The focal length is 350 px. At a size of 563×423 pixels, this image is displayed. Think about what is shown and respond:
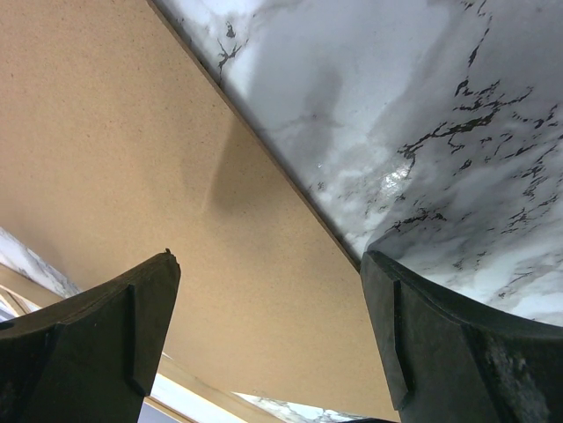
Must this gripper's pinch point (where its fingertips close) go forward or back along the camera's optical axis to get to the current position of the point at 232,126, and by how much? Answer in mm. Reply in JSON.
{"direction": "back", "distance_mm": 21}

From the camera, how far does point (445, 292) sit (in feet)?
0.31

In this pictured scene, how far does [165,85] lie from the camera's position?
127 millimetres

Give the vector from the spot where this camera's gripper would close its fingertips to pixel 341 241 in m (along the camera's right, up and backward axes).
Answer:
(0.031, 0.007, -0.002)

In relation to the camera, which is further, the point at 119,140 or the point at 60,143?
the point at 60,143

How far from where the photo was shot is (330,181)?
0.427ft

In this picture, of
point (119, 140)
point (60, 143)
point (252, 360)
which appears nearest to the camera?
point (119, 140)

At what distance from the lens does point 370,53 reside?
93mm

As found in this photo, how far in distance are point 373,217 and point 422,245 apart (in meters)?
0.02

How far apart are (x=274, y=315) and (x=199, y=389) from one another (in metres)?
0.27

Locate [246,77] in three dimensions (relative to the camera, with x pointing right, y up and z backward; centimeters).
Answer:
(-1.2, 4.5, -11.3)

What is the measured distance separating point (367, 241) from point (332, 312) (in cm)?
6.2

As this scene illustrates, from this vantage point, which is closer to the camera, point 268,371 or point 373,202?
point 373,202

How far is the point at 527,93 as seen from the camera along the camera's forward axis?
0.281 feet

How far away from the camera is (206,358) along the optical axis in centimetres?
34.6

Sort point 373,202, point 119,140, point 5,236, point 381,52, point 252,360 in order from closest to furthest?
point 381,52, point 373,202, point 119,140, point 252,360, point 5,236

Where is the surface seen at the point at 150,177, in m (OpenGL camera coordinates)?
(-0.066, 0.018, -0.170)

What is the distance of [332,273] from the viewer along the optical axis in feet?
0.54

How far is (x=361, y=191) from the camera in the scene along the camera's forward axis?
0.13 m

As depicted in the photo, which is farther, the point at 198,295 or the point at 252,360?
the point at 252,360

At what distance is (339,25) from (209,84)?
0.161 ft

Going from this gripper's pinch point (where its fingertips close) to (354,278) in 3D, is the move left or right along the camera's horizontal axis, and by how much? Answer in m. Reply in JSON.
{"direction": "right", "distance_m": 0.039}

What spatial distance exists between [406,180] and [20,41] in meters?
0.16

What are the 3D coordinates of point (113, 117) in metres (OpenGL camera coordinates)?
(-0.075, 0.042, -0.150)

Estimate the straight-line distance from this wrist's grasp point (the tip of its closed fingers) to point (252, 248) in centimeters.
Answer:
2.9

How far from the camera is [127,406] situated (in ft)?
0.33

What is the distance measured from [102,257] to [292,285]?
0.17 metres
